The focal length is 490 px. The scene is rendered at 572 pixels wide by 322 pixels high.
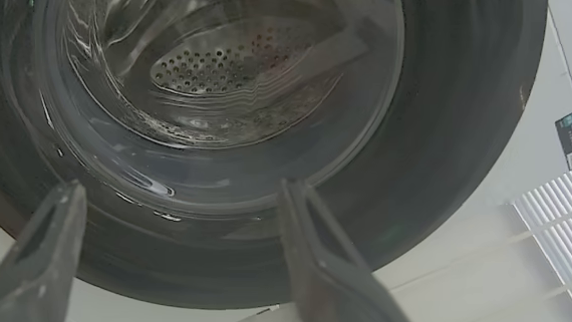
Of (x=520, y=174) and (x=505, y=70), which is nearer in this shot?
(x=505, y=70)

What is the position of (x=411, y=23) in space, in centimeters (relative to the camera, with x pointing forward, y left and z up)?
(40.5, -9.5, 10.6)

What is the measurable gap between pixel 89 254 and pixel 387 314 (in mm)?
436

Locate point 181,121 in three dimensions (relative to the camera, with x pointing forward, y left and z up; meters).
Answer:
(0.510, 0.111, 0.041)

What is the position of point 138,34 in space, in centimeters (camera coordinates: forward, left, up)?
(44.7, 13.8, 11.9)

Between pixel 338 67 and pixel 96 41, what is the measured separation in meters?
0.226

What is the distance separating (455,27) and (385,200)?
0.523 ft

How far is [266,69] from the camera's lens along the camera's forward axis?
486mm

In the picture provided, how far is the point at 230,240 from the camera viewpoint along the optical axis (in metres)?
0.487

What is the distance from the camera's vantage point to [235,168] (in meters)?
0.527

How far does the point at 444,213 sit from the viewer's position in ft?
1.537

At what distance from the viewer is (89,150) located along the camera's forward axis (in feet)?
1.495

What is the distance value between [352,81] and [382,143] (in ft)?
0.205

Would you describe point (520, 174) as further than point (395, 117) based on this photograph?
Yes

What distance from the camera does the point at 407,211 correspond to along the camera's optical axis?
0.472 meters

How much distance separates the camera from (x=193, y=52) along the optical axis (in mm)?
470

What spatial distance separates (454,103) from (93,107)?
32.5 cm

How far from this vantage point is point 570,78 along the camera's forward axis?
48.7cm

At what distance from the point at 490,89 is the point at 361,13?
116 millimetres

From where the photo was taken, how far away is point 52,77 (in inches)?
16.58
